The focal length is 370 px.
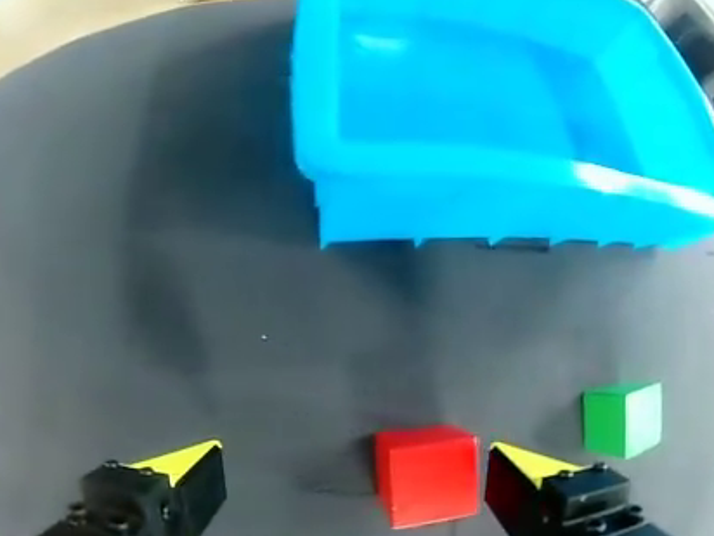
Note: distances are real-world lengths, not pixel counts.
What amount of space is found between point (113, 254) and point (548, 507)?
0.178 m

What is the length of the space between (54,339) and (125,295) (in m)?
0.045

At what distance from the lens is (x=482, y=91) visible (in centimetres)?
17.2

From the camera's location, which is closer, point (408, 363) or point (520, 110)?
point (408, 363)

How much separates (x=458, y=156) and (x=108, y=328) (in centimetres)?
14.4

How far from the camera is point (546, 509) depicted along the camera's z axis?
0.060 metres

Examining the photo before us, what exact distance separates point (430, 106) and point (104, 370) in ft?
0.620

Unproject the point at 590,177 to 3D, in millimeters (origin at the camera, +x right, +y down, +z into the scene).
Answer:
(63, -27, 84)

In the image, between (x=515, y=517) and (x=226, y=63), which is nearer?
(x=515, y=517)

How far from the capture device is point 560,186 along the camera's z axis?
0.277 feet

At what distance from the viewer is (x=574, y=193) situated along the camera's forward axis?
0.088 metres

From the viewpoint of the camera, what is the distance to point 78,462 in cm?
10.7

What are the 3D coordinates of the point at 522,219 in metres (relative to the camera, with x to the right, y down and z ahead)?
(0.060, -0.019, 0.123)

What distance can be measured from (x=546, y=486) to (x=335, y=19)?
13.4cm

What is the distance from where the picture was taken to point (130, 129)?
0.153 m

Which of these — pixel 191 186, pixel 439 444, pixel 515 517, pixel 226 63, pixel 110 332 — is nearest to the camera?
pixel 515 517

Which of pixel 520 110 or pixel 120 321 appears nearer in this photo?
pixel 120 321

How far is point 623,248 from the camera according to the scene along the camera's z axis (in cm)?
16.4

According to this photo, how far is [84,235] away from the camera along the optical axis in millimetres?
136

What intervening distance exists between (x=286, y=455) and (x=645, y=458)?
0.624 ft

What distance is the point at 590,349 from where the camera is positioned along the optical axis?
0.145m

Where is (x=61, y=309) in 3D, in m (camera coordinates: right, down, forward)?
(-0.134, 0.014, 0.125)

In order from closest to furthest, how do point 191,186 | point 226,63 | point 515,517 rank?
point 515,517 < point 191,186 < point 226,63
